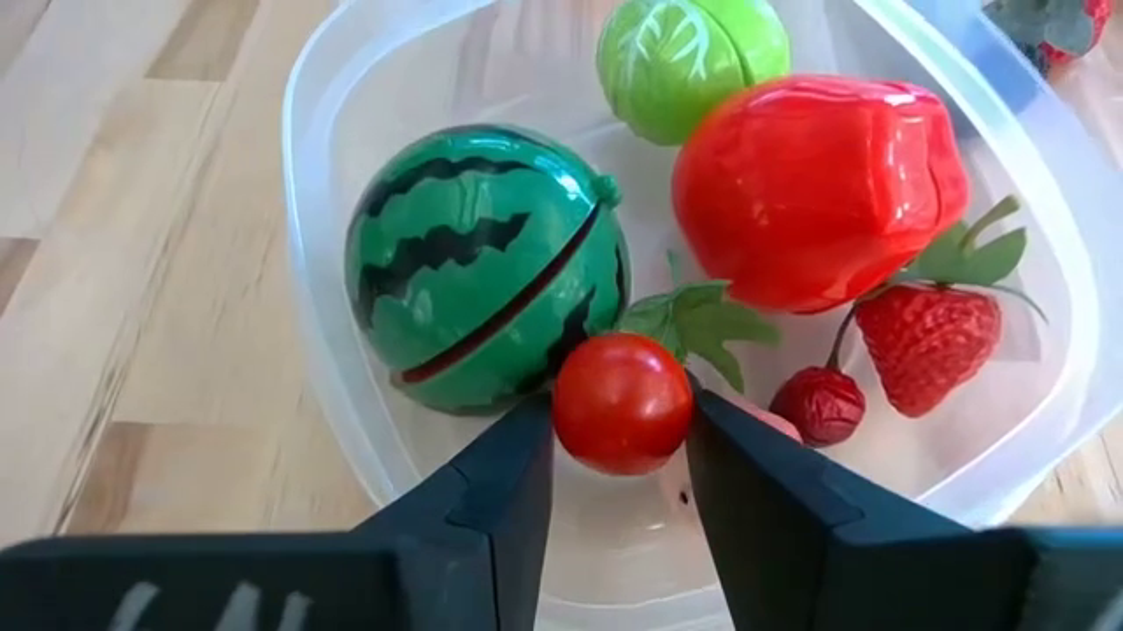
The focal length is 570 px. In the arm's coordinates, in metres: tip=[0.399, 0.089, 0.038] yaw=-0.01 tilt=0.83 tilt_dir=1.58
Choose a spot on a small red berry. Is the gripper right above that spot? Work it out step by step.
Small red berry: pixel (622, 402)
Spot straight below the gripper: (629, 414)
Error right in the image: about -0.003 m
Error up in the image: about -0.003 m
Image right, in the arm's axes = (cos(yaw), sin(yaw)) = (cos(-0.01), sin(-0.01)) = (1.000, -0.010)
Image up, in the arm's axes = (-sin(yaw), cos(yaw)) = (0.010, 1.000)
Move = error right * image right + error up * image up = -0.003 * (1.000, -0.010) + (-0.003) * (0.010, 1.000) = (-0.003, -0.003) m
Target = tip + move = (0.399, 0.089) + (-0.003, -0.003) = (0.396, 0.086) m
Distance to move = sqrt((-0.003)^2 + (-0.003)^2) = 0.004 m
Lined up (within 0.02 m)? 0.004 < 0.02, so yes
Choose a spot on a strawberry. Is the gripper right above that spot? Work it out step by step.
Strawberry: pixel (922, 342)
Spot straight below the gripper: (629, 414)
Error right in the image: about 0.071 m
Error up in the image: about 0.023 m
Image right, in the arm's axes = (cos(yaw), sin(yaw)) = (cos(-0.01), sin(-0.01)) = (1.000, -0.010)
Image up, in the arm's axes = (-sin(yaw), cos(yaw)) = (0.010, 1.000)
Move = error right * image right + error up * image up = 0.071 * (1.000, -0.010) + 0.023 * (0.010, 1.000) = (0.071, 0.022) m
Target = tip + move = (0.399, 0.089) + (0.071, 0.022) = (0.470, 0.111) m
Distance to move = sqrt(0.071^2 + 0.022^2) = 0.074 m
Lined up (within 0.02 m)? 0.074 >= 0.02, so no
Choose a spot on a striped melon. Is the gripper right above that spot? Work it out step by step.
Striped melon: pixel (483, 263)
Spot straight below the gripper: (629, 414)
Error right in the image: about -0.027 m
Error up in the image: about 0.024 m
Image right, in the arm's axes = (cos(yaw), sin(yaw)) = (cos(-0.01), sin(-0.01)) = (1.000, -0.010)
Image up, in the arm's axes = (-sin(yaw), cos(yaw)) = (0.010, 1.000)
Move = error right * image right + error up * image up = -0.027 * (1.000, -0.010) + 0.024 * (0.010, 1.000) = (-0.027, 0.024) m
Target = tip + move = (0.399, 0.089) + (-0.027, 0.024) = (0.372, 0.113) m
Distance to move = sqrt((-0.027)^2 + 0.024^2) = 0.036 m
Lined up (within 0.02 m)? 0.036 >= 0.02, so no
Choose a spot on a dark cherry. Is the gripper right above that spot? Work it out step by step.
Dark cherry: pixel (820, 404)
Spot straight below the gripper: (629, 414)
Error right in the image: about 0.048 m
Error up in the image: about 0.010 m
Image right, in the arm's axes = (cos(yaw), sin(yaw)) = (cos(-0.01), sin(-0.01)) = (1.000, -0.010)
Image up, in the arm's axes = (-sin(yaw), cos(yaw)) = (0.010, 1.000)
Move = error right * image right + error up * image up = 0.048 * (1.000, -0.010) + 0.010 * (0.010, 1.000) = (0.048, 0.010) m
Target = tip + move = (0.399, 0.089) + (0.048, 0.010) = (0.447, 0.099) m
Distance to move = sqrt(0.048^2 + 0.010^2) = 0.049 m
Lined up (within 0.02 m)? 0.049 >= 0.02, so no
